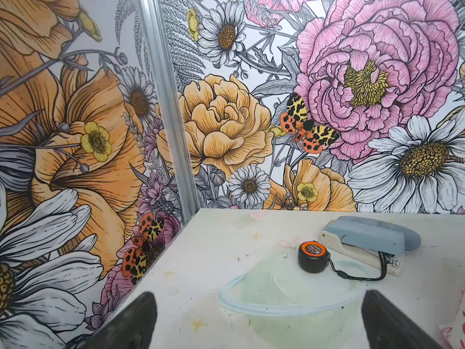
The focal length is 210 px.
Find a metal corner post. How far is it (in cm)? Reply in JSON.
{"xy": [155, 30], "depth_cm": 51.0}
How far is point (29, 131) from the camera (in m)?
0.29
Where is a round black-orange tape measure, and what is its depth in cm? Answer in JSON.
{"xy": [313, 255], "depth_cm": 38.7}
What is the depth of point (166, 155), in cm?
58.2
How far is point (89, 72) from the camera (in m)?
0.37
